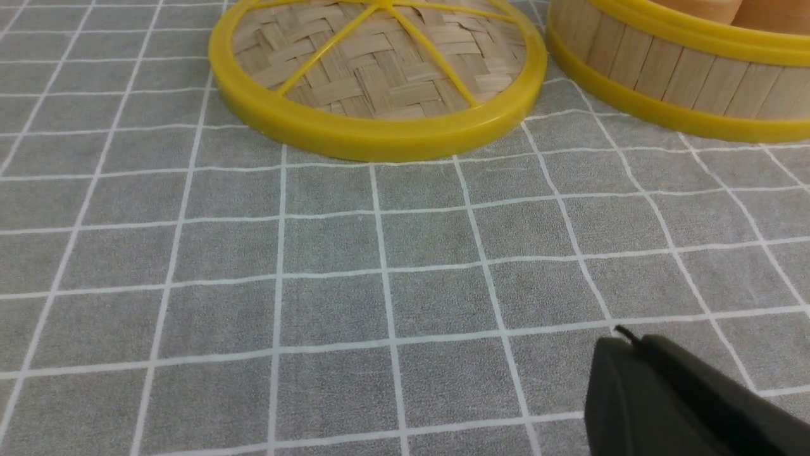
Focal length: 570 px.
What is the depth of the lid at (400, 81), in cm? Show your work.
True size: about 18.6 cm
Edges: (216, 81), (542, 81)
Size in pixels = 542 - 216 = 326 px
Distance from the camera = focal length * true size / size in pixels = 570 * 18.6 / 326 = 32.5 cm
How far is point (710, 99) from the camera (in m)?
0.322
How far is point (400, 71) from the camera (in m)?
0.322
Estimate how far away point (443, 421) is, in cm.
20.3
